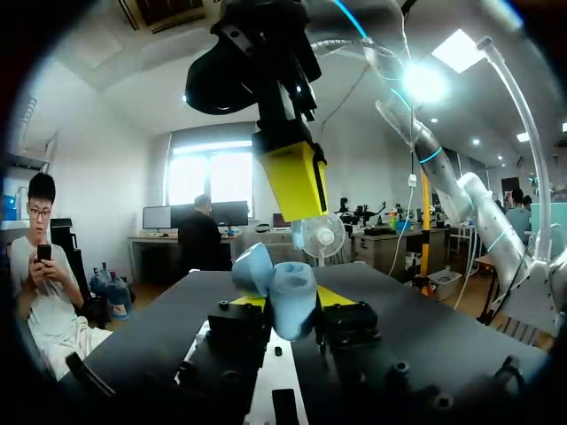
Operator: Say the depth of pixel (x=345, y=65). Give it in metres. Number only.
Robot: 1.55
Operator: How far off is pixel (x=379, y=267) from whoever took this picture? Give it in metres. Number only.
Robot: 1.40
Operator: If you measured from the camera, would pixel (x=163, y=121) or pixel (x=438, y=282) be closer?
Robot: pixel (x=438, y=282)
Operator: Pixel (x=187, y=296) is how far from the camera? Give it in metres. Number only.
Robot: 0.41
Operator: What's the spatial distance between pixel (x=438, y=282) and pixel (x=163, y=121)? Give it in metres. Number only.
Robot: 4.07
